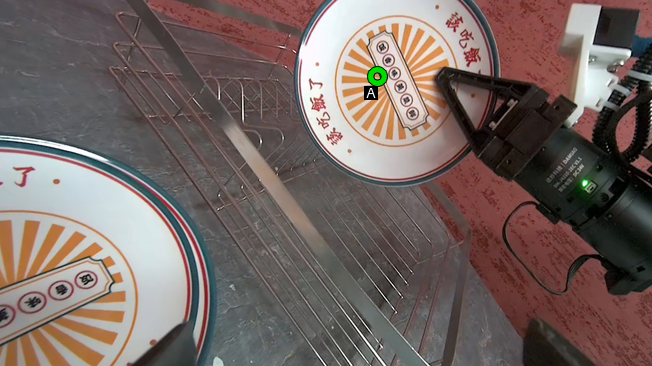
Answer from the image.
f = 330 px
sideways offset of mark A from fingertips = Right: 20 mm.
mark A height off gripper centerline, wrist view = Up: 7 mm.
